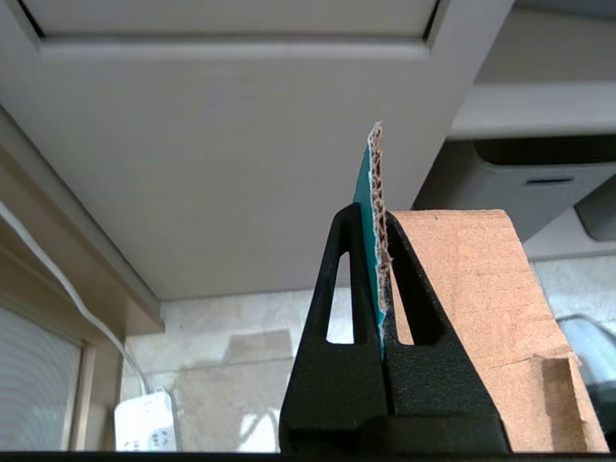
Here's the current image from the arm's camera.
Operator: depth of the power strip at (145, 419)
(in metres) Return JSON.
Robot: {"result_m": 0.688}
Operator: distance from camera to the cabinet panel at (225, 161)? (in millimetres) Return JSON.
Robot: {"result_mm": 442}
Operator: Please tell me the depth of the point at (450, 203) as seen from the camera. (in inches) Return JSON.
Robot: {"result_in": 27.5}
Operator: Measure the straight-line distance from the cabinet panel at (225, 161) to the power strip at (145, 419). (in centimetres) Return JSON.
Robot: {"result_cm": 48.8}
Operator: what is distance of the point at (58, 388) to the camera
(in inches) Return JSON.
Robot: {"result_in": 23.2}
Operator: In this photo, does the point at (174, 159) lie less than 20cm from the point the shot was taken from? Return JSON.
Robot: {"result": false}
